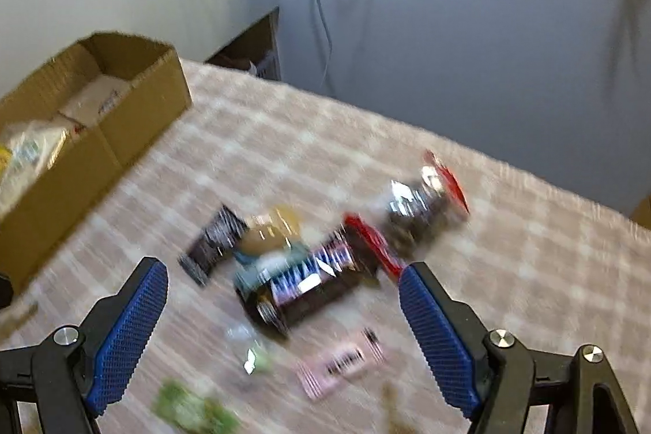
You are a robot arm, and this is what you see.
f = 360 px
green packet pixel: (x=194, y=411)
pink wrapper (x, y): (x=341, y=363)
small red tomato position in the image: not in view
